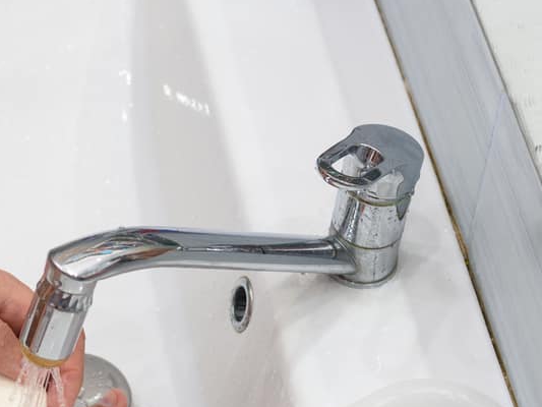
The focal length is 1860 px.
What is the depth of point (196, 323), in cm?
114.8
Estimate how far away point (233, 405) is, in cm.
108.8
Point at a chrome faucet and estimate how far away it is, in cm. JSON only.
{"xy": [337, 253], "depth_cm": 100.3}
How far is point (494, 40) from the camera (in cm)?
99.5
